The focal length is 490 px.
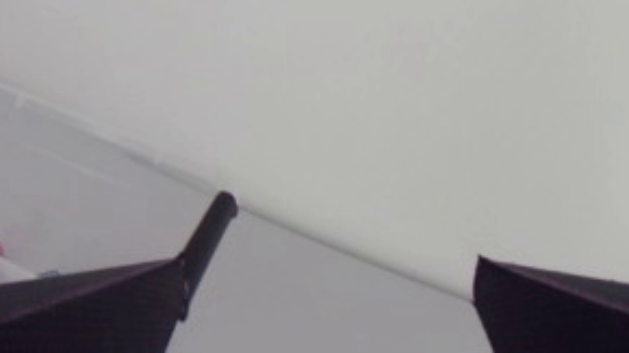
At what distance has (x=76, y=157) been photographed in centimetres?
37.9

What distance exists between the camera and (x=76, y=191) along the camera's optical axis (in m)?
0.389

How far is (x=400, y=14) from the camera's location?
534 millimetres

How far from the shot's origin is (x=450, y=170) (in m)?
0.589

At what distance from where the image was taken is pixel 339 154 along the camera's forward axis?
2.031 ft

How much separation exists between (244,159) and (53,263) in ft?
0.989

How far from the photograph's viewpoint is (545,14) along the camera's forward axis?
490mm

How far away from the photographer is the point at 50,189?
1.284 ft

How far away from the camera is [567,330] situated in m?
0.069

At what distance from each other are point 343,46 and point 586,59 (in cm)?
28.8

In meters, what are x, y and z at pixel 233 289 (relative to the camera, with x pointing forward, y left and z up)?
(0.520, 0.088, -0.122)

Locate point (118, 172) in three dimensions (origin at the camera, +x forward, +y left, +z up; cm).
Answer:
(38.0, 16.0, 0.2)

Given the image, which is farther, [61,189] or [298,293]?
[298,293]

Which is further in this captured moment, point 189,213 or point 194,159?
point 194,159

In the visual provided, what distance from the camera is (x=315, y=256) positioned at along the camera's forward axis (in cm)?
62.4

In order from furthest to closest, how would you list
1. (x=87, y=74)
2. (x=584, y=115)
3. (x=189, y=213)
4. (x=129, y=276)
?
(x=87, y=74), (x=584, y=115), (x=189, y=213), (x=129, y=276)

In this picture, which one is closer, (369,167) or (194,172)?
(369,167)

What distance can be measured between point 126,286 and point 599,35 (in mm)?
566

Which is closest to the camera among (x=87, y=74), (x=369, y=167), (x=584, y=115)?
(x=584, y=115)

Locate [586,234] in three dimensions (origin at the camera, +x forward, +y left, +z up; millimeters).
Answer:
(573, -353, -82)

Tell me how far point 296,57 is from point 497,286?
1.712 feet

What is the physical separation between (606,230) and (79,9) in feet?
2.616

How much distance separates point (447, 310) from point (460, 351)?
74 millimetres
